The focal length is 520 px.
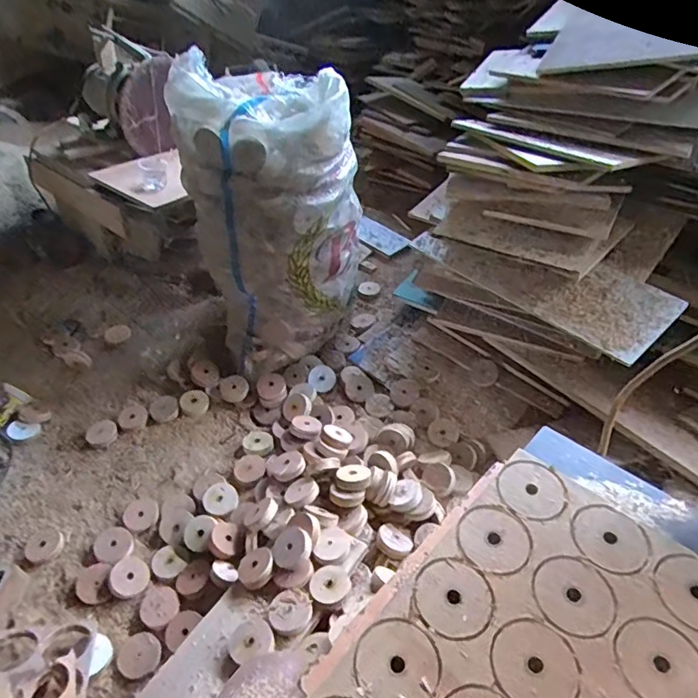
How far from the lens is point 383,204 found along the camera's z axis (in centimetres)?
210.6

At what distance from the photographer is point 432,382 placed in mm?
1230

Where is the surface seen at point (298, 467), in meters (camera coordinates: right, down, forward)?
(-0.099, 0.233, 1.031)

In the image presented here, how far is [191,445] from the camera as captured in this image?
1.163m

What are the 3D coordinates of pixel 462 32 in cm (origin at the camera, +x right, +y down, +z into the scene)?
(54.1, -151.1, 249.3)

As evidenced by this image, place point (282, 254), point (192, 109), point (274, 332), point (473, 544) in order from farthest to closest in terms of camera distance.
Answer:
point (274, 332)
point (282, 254)
point (192, 109)
point (473, 544)

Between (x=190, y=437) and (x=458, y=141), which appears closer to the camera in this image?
(x=190, y=437)

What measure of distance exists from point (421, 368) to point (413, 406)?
0.114 metres

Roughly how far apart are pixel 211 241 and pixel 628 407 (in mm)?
963

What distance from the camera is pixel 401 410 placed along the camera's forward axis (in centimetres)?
118.6

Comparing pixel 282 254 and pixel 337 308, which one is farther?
pixel 337 308

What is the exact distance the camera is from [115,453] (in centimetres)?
117.2

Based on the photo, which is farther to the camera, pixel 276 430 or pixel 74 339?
pixel 74 339

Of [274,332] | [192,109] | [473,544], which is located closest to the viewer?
[473,544]

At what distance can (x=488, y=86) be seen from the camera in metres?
1.419

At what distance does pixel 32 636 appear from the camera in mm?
850

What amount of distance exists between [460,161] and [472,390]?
1.861ft

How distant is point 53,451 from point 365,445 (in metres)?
0.729

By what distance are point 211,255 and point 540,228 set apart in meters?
0.753

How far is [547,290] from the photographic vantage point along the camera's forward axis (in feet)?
3.653

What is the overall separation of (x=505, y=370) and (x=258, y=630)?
0.781 m

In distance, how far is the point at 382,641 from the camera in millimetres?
409

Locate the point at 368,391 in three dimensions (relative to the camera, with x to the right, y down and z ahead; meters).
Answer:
(0.046, 0.101, 1.230)
